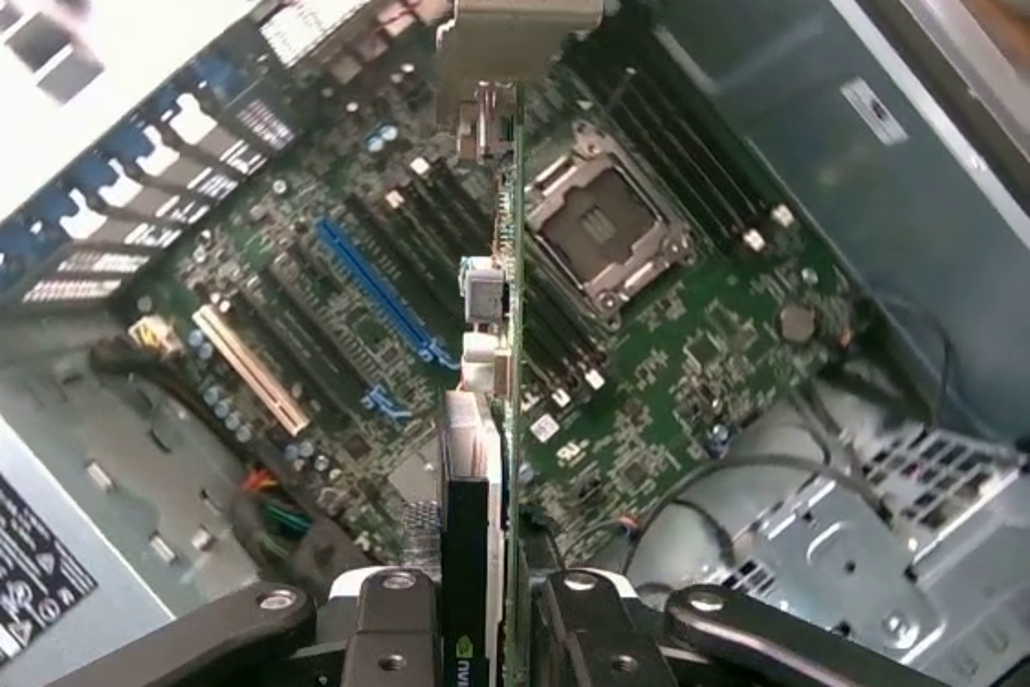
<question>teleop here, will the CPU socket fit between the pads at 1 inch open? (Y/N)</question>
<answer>N</answer>
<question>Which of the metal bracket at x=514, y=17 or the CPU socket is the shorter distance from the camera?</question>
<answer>metal bracket</answer>
